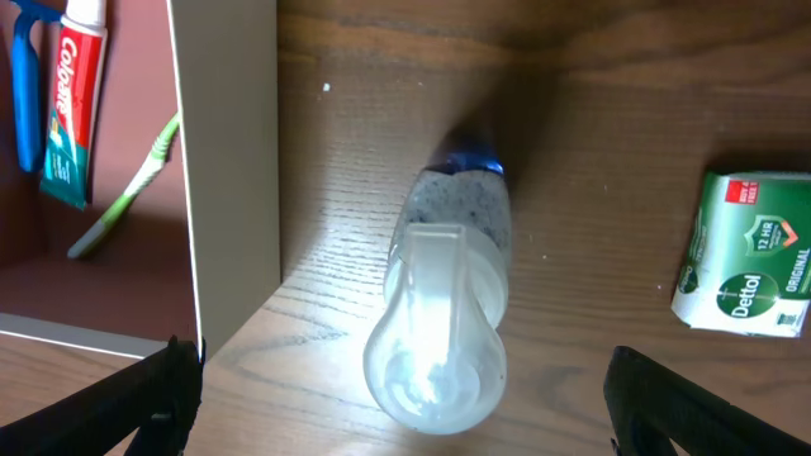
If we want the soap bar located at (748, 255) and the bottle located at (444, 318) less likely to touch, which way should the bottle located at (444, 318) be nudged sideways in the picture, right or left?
Left
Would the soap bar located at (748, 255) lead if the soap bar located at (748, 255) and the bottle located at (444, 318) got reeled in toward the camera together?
No
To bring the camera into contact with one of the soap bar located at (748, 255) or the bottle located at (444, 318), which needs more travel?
The soap bar
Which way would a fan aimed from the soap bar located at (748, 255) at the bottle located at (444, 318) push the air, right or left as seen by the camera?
Left
